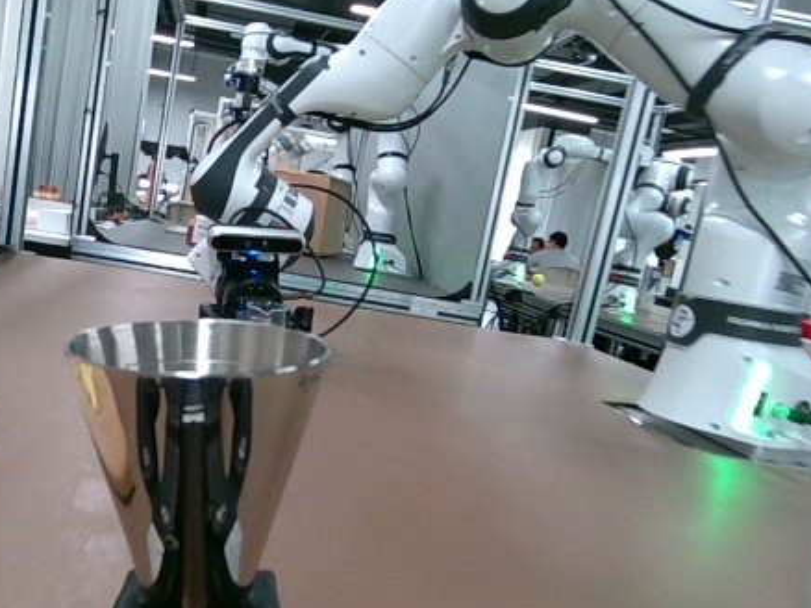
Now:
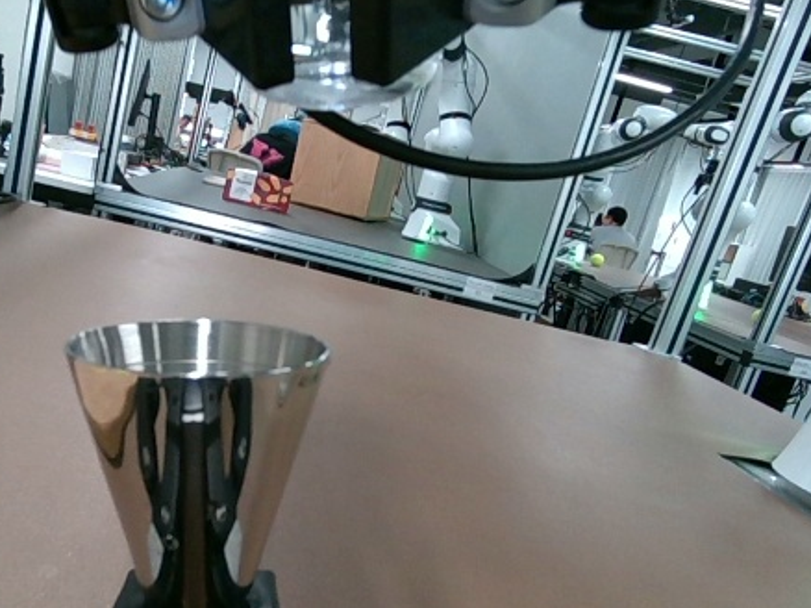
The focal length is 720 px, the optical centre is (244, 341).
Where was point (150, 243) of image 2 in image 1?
[132, 278]
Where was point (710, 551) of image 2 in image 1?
[570, 448]
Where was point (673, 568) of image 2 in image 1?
[539, 455]
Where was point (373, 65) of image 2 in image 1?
moved
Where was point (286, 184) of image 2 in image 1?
hidden
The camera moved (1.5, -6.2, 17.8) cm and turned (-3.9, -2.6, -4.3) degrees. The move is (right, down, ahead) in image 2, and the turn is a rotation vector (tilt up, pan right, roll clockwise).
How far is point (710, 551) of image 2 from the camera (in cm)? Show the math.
In image 1: (570, 448)
Lens distortion: small
With the camera's turn undone = (570, 448) rotated by (3.9, 2.6, 4.3) degrees = (600, 426)
Parallax in y = 426 - 551 = -125 px
Pixels from centre = 426 - 341 = 85 px
Depth = (focal length * move down - pixels from centre * move ahead) / parallax = (720 * (-6.2) - 85 * 17.8) / (-125) = (-4464 - 1513) / (-125) = -5977 / (-125) = 47.8 cm
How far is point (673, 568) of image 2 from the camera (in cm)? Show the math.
In image 1: (539, 455)
Lens distortion: small
With the camera's turn undone = (539, 455) rotated by (3.9, 2.6, 4.3) degrees = (567, 430)
Parallax in y = 430 - 568 = -138 px
Pixels from centre = 430 - 341 = 89 px
Depth = (focal length * move down - pixels from centre * move ahead) / parallax = (720 * (-6.2) - 89 * 17.8) / (-138) = (-4464 - 1584.2) / (-138) = -6048.2 / (-138) = 43.8 cm
